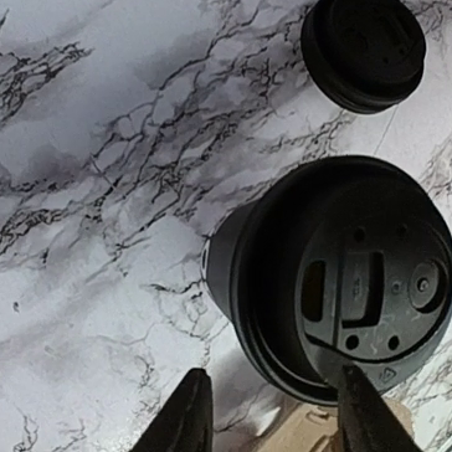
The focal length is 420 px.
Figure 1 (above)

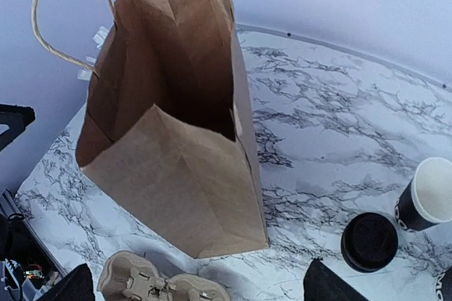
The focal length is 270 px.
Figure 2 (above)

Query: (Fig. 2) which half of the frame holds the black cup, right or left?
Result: Right.
